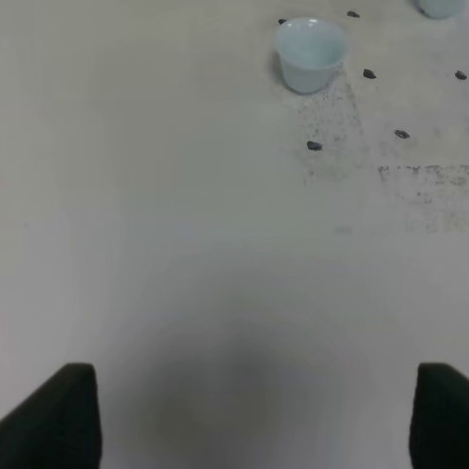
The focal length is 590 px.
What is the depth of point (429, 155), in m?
0.451
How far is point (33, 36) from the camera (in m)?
0.491
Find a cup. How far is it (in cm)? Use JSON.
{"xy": [311, 44], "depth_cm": 47.2}
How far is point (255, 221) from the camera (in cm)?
40.5
